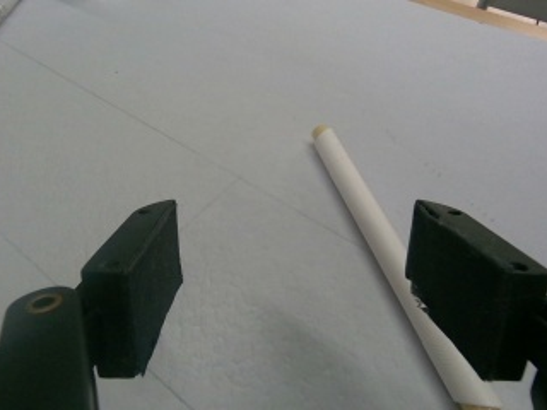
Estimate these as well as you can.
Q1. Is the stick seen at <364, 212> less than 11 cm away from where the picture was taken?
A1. no

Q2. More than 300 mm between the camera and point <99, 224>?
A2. no

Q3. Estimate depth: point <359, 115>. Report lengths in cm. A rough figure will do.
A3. I'd say 23 cm.

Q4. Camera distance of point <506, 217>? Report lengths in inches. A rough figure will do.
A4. Approximately 7 in.

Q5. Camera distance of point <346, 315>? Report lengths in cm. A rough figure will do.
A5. 15 cm.

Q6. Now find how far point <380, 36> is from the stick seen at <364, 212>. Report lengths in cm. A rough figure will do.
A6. Looks like 20 cm.

